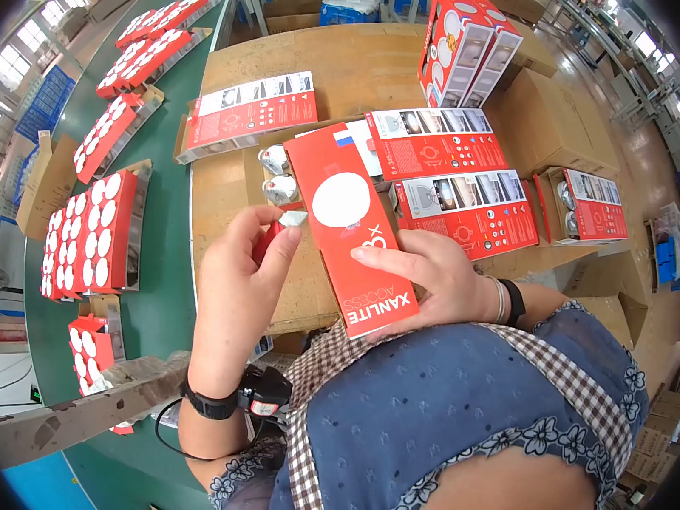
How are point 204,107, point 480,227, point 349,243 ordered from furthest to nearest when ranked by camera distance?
point 204,107, point 480,227, point 349,243

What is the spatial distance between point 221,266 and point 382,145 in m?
0.445

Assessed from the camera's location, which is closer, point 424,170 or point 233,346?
point 233,346

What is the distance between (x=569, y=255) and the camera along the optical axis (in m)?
0.525

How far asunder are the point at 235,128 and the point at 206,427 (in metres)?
0.569

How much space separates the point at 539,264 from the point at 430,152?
40.3 cm

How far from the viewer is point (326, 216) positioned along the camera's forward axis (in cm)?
21.2

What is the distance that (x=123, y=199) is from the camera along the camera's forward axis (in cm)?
48.1

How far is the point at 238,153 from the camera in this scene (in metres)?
0.530

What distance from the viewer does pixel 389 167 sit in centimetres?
49.5

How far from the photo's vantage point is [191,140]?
0.503 metres

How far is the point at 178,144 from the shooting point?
0.540 meters

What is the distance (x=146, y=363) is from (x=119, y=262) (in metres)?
0.319

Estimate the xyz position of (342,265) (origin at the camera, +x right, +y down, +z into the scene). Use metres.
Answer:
(0.002, 0.008, 0.208)

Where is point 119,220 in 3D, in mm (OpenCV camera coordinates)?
(-553, -86, 476)

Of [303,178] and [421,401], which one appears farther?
[303,178]

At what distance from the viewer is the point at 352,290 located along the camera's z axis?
20.5cm

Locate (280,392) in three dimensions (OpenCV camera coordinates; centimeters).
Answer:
(-5.1, 12.0, 20.0)

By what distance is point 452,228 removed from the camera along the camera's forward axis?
47.2cm

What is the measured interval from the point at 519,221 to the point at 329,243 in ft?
1.594

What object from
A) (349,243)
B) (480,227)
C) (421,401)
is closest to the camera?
(421,401)

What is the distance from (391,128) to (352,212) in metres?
0.398
